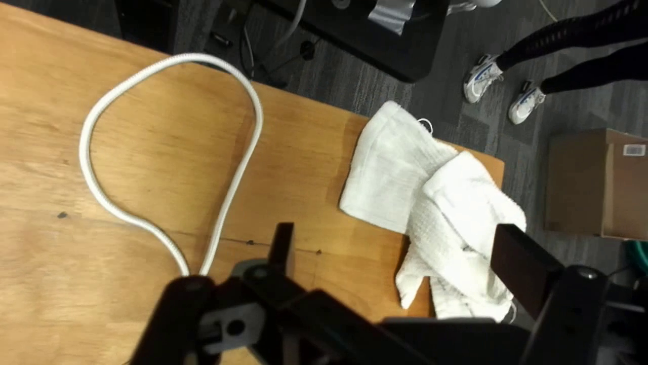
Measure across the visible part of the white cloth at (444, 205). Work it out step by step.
Actual size ≈ 15.9 cm
Edges: (396, 279), (476, 159)
Apparent size = √((476 − 396)² + (279 − 159)²) = 144 px
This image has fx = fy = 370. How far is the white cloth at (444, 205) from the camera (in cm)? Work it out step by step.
Depth = focal length × actual size / apparent size = 370 × 15.9 / 144 = 40.9 cm
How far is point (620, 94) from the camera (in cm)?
218.9
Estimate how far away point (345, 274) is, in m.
0.372
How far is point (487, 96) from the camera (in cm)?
175.4
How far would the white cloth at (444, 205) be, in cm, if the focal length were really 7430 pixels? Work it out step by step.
Depth = focal length × actual size / apparent size = 7430 × 15.9 / 144 = 820.4 cm
